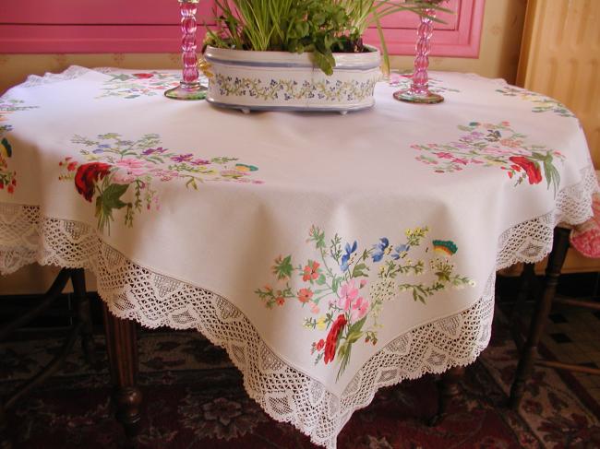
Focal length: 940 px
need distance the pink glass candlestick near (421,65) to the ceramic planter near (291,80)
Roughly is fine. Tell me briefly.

I get 1 ft.

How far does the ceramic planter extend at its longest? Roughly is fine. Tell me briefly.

Best guess, 1 ft.

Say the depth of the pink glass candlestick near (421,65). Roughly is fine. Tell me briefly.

6 ft from the camera.

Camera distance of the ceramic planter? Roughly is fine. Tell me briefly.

Roughly 5 ft from the viewpoint.

